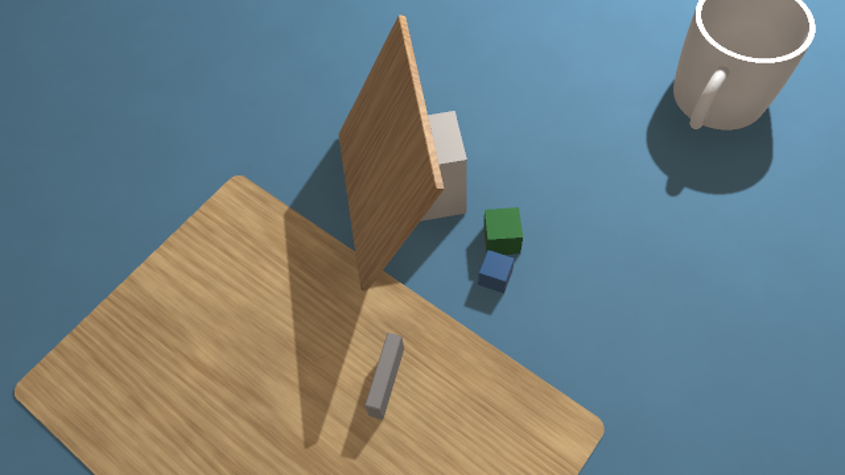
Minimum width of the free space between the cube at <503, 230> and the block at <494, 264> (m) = 0.006
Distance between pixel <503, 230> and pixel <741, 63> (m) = 0.224
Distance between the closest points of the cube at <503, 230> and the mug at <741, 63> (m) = 0.161
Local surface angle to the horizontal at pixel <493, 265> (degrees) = 0
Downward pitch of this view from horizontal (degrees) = 61
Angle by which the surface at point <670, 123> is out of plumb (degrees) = 90
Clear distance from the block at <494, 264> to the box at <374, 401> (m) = 0.078
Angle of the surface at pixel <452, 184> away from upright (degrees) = 0
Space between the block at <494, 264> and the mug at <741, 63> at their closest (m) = 0.189
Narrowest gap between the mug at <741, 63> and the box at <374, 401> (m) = 0.295
